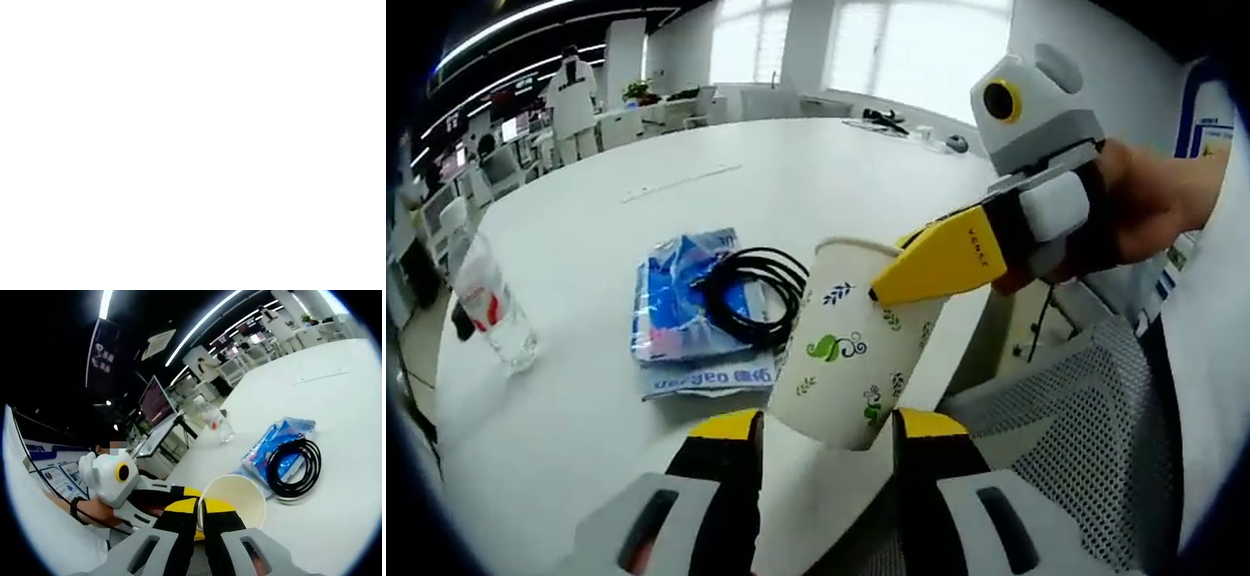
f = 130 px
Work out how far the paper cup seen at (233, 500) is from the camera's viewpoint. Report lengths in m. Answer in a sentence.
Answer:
The paper cup seen at (233, 500) sits 0.11 metres from the camera.
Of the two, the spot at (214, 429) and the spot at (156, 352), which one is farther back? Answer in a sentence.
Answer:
For the spot at (214, 429) versus the spot at (156, 352), the deeper object is the spot at (156, 352).
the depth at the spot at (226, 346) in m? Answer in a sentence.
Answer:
From the viewpoint of this photo, the spot at (226, 346) is 2.72 metres away.
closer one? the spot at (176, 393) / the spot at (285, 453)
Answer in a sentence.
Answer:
For the spot at (176, 393) versus the spot at (285, 453), closer to the camera is the spot at (285, 453).
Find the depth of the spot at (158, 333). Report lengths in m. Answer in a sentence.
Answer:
From the viewpoint of this photo, the spot at (158, 333) is 2.03 metres away.
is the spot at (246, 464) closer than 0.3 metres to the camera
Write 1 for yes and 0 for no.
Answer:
1
